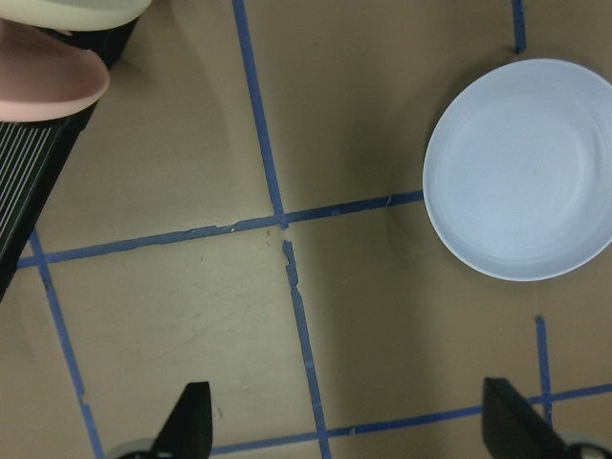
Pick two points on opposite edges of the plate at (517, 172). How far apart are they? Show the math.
Real span ≈ 19.5 cm
Opposite edges: (517, 62), (517, 280)
Span in pixels = 280 − 62 = 218 px
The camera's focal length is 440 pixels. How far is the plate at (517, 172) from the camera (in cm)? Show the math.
Distance = focal length × real span / span in pixels = 440 × 19.5 / 218 = 39.4 cm
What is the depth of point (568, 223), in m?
0.426
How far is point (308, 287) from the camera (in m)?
0.440
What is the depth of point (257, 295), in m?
0.441
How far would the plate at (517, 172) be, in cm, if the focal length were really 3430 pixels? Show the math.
Distance = focal length × real span / span in pixels = 3430 × 19.5 / 218 = 306.8 cm
